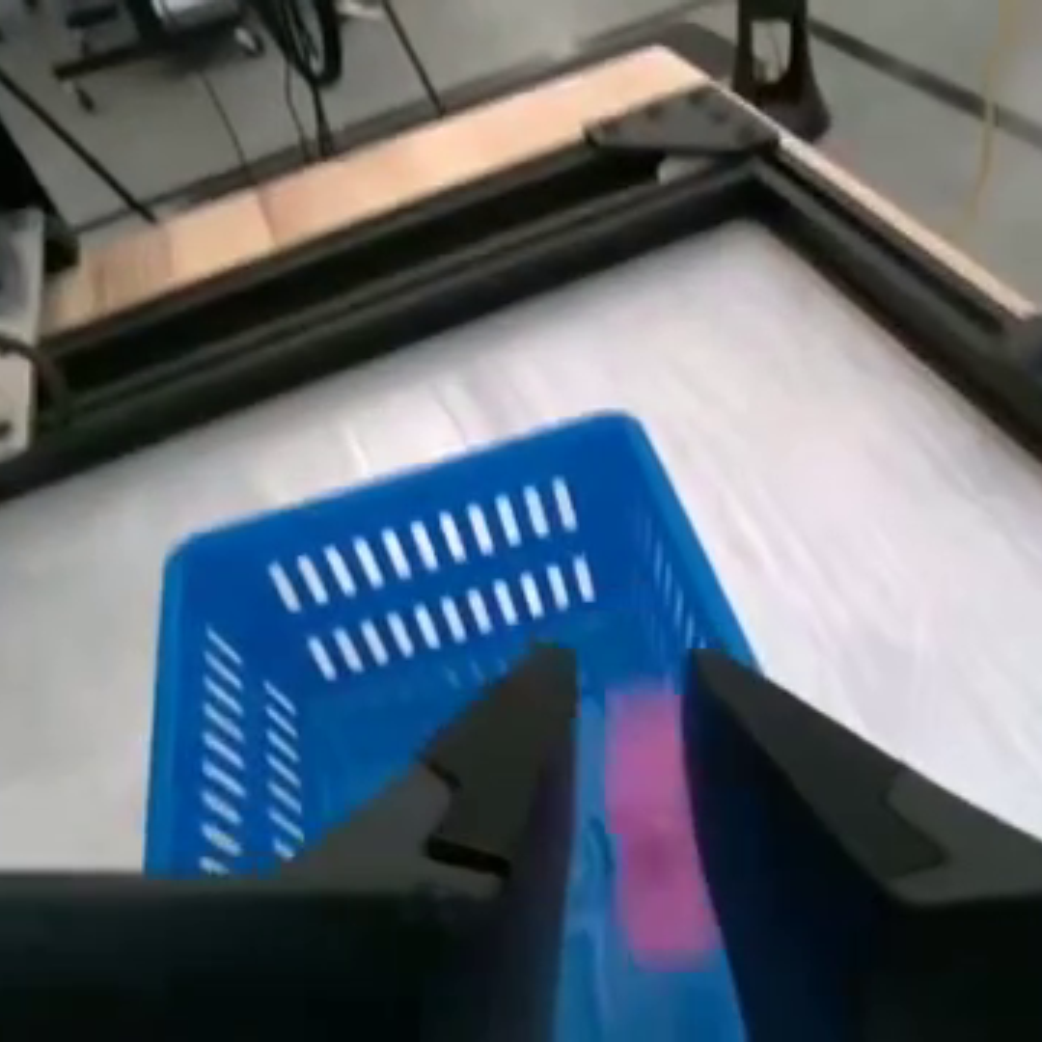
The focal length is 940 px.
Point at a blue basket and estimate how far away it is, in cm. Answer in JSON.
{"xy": [435, 591], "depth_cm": 24.2}
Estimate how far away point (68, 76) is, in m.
2.567
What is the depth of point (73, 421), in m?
0.348
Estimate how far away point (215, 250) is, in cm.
41.2
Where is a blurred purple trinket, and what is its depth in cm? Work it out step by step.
Location: (641, 826)
Edge pixels: (632, 697), (675, 971)
Span in pixels = √((675 - 632)² + (971 - 697)²) = 277 px
Physical span ≈ 6.7 cm
Depth = focal length × physical span / span in pixels = 940 × 6.7 / 277 = 22.7 cm
